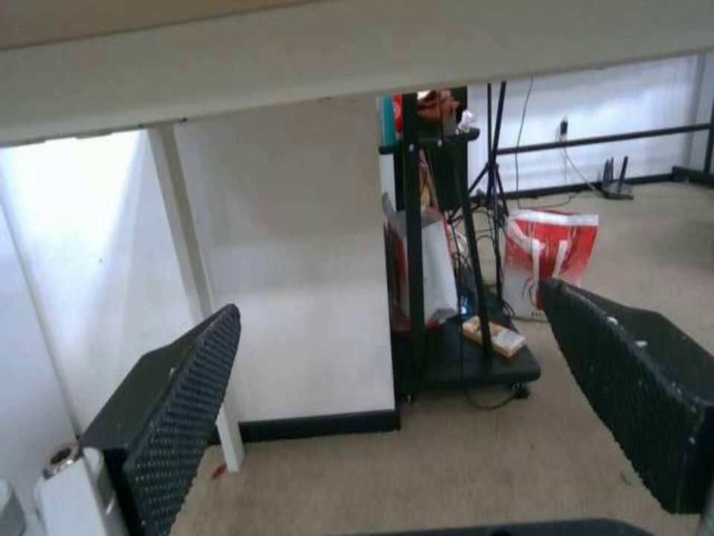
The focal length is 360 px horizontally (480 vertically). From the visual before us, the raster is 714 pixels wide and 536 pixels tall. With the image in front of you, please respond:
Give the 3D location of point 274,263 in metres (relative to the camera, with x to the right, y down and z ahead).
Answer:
(-0.203, -0.021, 0.888)

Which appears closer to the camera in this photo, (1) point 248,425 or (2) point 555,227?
(1) point 248,425

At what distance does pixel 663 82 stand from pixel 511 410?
2785 millimetres

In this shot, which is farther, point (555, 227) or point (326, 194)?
point (555, 227)

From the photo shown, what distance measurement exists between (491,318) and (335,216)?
69.1 cm

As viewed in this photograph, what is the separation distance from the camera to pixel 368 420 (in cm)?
100.2

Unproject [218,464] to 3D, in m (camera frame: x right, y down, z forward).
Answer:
(-0.380, 0.388, 0.983)

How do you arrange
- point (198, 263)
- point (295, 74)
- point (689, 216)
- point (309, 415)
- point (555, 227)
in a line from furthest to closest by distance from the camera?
point (689, 216), point (555, 227), point (309, 415), point (198, 263), point (295, 74)

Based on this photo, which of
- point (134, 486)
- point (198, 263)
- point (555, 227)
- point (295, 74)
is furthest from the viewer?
point (555, 227)

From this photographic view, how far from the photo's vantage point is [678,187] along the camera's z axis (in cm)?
267.2

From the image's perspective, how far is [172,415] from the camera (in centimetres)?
7.7

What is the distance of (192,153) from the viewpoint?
0.821 meters

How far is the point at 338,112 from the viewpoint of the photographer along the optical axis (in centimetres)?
79.2

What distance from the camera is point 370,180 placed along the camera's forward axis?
83.6 cm

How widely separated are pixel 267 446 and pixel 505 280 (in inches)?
38.08

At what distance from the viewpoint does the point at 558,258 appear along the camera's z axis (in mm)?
1273

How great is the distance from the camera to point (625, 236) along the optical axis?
2001 mm

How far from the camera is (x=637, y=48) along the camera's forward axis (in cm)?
24.2

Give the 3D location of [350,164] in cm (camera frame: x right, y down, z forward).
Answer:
(-1.6, -18.8, 82.6)

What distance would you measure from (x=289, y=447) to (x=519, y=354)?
69.8cm

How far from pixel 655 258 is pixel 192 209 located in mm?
2021

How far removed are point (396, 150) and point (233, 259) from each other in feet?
1.542

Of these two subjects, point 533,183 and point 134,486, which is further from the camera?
point 533,183
